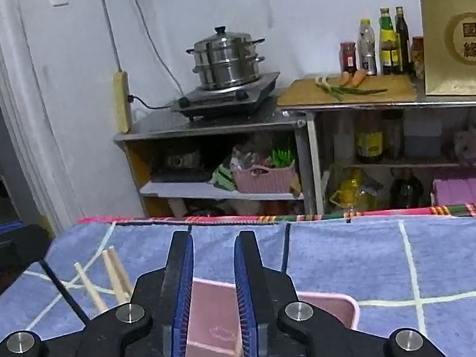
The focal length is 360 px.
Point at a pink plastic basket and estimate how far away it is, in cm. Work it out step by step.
Location: (259, 178)
Endpoints: (234, 179), (294, 178)
Apparent span = √((294 - 234)² + (179 - 178)²) = 60 px
Physical span ≈ 21.5 cm
Distance = focal length · physical span / apparent span = 360 · 21.5 / 60 = 129.0 cm
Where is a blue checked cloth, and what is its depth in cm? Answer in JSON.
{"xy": [454, 278], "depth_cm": 33.6}
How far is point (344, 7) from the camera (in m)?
1.30
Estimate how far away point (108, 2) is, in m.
1.34
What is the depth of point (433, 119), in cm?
118.5
